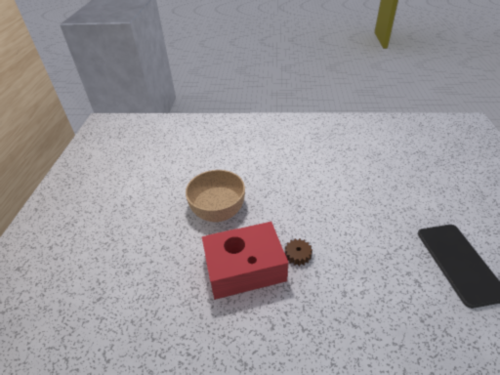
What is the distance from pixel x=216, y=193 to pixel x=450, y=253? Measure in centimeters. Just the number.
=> 40.2
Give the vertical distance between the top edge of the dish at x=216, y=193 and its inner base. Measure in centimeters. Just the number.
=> 3.6
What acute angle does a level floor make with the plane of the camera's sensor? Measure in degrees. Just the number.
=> 47
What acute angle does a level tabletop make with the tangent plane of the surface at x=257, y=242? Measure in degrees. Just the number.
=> 0
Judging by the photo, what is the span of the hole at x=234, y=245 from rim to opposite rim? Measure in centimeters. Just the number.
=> 3.2
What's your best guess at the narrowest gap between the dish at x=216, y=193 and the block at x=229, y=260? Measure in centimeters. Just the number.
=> 5.1
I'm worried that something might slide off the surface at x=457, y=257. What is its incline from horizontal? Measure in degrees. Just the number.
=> 0
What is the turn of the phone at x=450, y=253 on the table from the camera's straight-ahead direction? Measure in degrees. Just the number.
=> 7
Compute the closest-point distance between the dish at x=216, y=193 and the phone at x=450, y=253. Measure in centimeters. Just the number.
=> 29.5
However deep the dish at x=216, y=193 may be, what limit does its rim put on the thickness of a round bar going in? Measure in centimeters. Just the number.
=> 10.0
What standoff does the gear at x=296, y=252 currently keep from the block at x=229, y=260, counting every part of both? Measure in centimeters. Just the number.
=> 1.0
